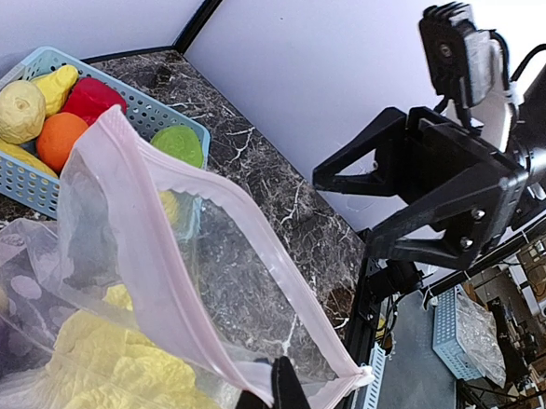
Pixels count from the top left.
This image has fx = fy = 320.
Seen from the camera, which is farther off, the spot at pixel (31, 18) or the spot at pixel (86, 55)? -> the spot at pixel (86, 55)
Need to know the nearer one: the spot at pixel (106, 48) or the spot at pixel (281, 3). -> the spot at pixel (106, 48)
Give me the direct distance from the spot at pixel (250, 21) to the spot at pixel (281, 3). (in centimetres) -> 9.5 cm
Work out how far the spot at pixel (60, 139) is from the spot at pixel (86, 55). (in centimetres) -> 32.1 cm
